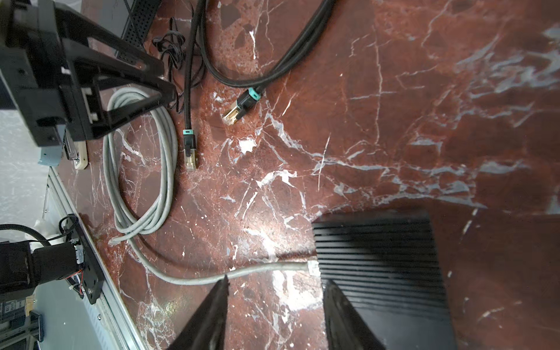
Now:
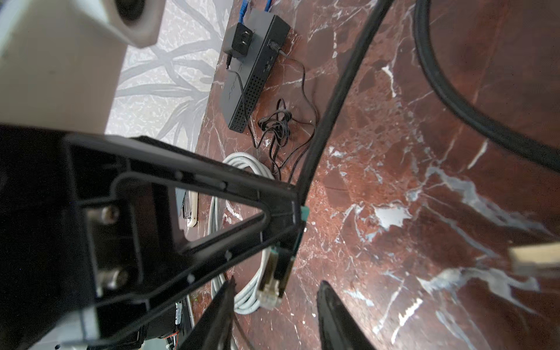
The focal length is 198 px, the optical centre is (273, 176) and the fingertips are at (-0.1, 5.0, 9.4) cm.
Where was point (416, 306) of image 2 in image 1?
[254, 196]
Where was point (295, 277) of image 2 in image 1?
[189, 195]
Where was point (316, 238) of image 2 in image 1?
[204, 165]
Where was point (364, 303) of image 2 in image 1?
[230, 201]
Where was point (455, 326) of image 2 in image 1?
[268, 201]
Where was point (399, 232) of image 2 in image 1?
[250, 155]
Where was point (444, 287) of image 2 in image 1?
[266, 183]
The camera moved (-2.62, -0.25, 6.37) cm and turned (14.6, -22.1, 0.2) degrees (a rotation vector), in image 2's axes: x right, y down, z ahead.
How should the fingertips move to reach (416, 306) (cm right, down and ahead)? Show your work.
Match in image 1: (254, 196)
Lens distortion: small
Corrected for the turn = (254, 196) rotated by (-14.6, 22.1, -0.2) degrees = (334, 252)
Shift in x = 334 - 416 = -82 px
Pixels from centre = 334 - 273 = 61 px
Depth = (focal length * move right - pixels from centre * move ahead) / shift = (198 * (-2.62) - 61 * 6.37) / (-82) = (-518.76 - 388.57) / (-82) = -907.33 / (-82) = 11.1 cm
Right of the camera ≈ 8.1 cm
Down from the camera ≈ 6.9 cm
Offset = (right, down, depth) - fingertips = (8.1, 6.9, 11.1) - (-0.1, 5.0, 9.4) = (8.2, 1.9, 1.7) cm
If I closed now, would that point be between the fingertips? no
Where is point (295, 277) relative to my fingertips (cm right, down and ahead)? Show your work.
Match in image 1: (189, 195)
Lens distortion: small, but non-square pixels can throw off triangulation
Estimated depth ≈ 18.6 cm
Right of the camera ≈ 2.1 cm
Down from the camera ≈ 8.9 cm
Offset = (right, down, depth) - fingertips = (2.1, 8.9, 18.6) - (-0.1, 5.0, 9.4) = (2.2, 3.9, 9.2) cm
If I closed now, would that point be between the fingertips? no
